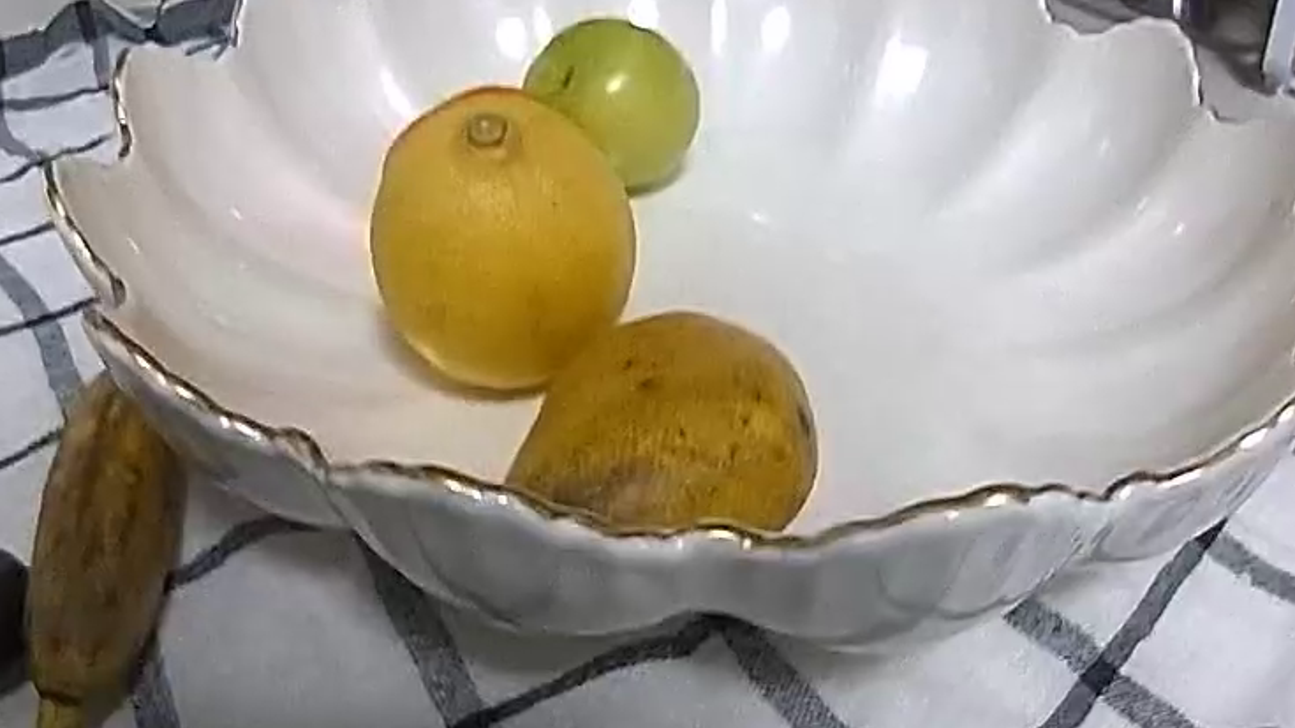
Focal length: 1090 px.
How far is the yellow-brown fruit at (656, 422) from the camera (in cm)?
17.1
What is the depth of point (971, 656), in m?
0.191
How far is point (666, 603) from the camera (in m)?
0.144
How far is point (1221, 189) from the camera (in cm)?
23.2
